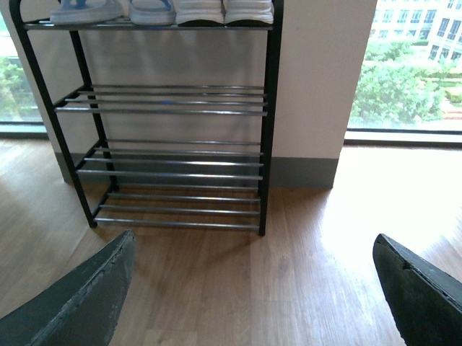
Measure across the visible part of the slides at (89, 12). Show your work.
Actual size ≈ 12.8 cm
Edge pixels: (53, 12), (122, 12)
Size in the image = 122 - 53 = 69 px
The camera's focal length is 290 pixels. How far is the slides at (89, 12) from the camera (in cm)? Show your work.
Depth = focal length · actual size / size in the image = 290 · 12.8 / 69 = 53.8 cm
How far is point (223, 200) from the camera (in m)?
0.912
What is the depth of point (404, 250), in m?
0.086
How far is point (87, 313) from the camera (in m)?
0.071
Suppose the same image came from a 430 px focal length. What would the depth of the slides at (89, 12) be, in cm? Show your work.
Depth = focal length · actual size / size in the image = 430 · 12.8 / 69 = 79.8 cm
